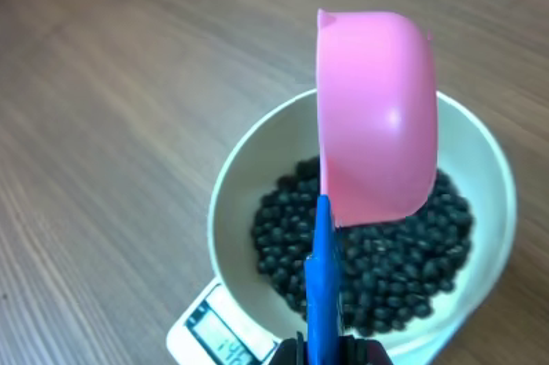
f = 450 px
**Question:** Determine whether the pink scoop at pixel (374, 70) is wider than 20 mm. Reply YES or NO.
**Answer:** YES

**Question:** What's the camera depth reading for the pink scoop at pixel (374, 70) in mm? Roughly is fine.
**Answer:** 127 mm

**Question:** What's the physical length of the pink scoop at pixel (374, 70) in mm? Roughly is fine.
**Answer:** 67 mm

